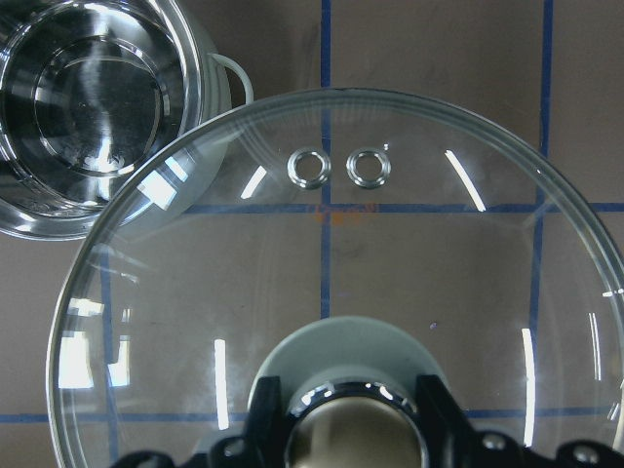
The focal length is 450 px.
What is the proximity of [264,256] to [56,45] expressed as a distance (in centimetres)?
28.3

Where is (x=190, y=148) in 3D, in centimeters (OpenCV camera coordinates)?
(-6.0, -3.9, 21.3)

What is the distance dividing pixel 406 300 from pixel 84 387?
351 mm

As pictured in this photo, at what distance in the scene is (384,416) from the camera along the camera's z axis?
0.129 metres

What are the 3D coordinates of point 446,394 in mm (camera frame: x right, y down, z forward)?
(38, 48, 132)

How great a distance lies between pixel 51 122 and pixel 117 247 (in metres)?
0.286

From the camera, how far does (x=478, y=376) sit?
1.654 feet

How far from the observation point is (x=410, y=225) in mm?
488

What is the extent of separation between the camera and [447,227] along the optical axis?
488 millimetres

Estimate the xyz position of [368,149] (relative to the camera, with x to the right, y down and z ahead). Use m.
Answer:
(0.025, -0.041, 0.228)

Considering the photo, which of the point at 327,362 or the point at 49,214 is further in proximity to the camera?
the point at 49,214

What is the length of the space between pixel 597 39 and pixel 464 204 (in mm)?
222

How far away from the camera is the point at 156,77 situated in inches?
17.08

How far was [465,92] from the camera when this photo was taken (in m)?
0.478

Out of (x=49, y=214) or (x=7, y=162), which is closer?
(x=49, y=214)

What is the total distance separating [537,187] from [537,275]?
31.5 centimetres

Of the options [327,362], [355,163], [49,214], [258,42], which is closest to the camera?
[327,362]

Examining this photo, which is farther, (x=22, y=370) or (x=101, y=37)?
(x=22, y=370)

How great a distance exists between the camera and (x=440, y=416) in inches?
4.76

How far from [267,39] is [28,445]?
1.724 feet

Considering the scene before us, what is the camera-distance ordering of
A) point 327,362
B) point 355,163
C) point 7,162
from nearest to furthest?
point 327,362 → point 355,163 → point 7,162

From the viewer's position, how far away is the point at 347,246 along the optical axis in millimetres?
487

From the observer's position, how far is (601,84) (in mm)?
479
